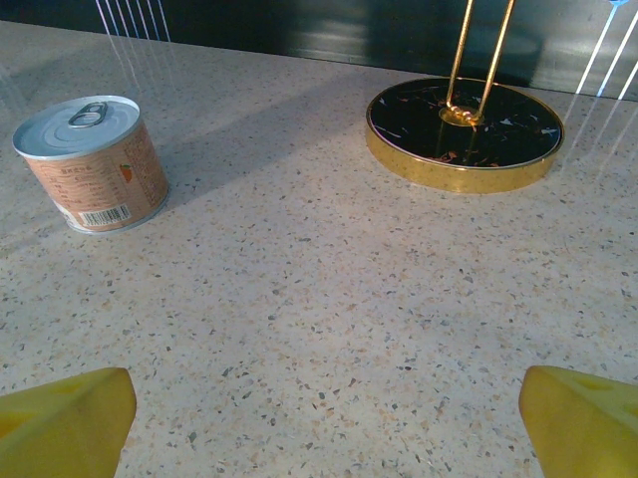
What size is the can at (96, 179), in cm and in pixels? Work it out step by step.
True size ≈ 9.7 cm
Edges: (66, 101), (116, 230)
Size in the image = √((116 − 66)² + (230 − 101)²) = 138 px
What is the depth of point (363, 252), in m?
0.242
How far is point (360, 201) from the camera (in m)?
0.276
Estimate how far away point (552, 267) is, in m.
0.228
